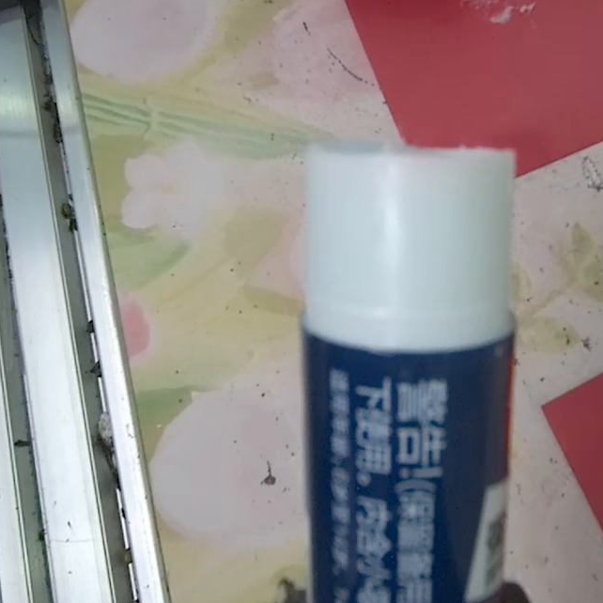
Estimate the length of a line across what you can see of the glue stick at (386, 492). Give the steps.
Actual size ≈ 2.1 cm
Edges: (310, 492), (505, 493)
Size in the image = sqrt((505 - 310)^2 + (493 - 492)^2) = 195 px
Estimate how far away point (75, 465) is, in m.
0.245
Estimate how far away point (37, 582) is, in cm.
23.4
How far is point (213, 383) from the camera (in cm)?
25.0
